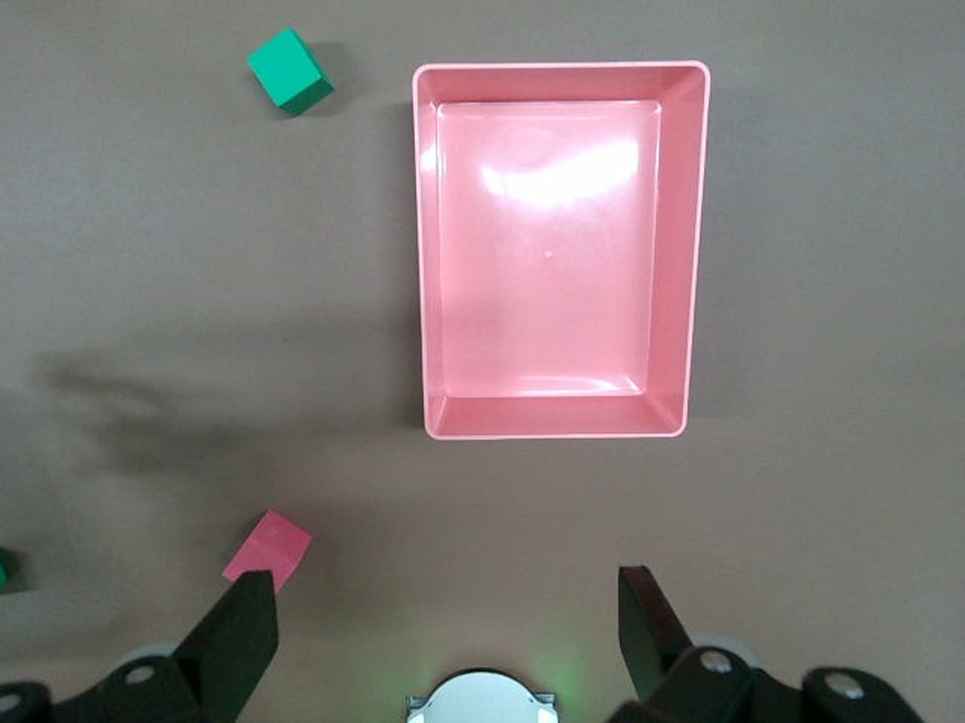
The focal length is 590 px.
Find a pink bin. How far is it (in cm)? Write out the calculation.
Location: (689, 241)
Endpoints: (561, 65), (565, 437)
Size in pixels = sqrt((565 - 561)**2 + (437 - 65)**2) = 372 px
Real size ~ 32.2 cm
Depth = focal length * real size / size in pixels = 590 * 32.2 / 372 = 51.1 cm
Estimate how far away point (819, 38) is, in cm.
54.8
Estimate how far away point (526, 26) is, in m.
0.547
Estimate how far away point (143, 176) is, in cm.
58.0
